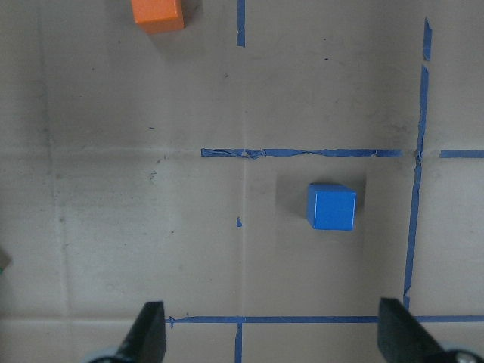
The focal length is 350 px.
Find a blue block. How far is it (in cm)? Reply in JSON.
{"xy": [331, 202], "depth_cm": 42.1}
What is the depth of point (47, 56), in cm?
44.3
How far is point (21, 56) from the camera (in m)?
0.44
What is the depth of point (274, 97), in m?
0.45
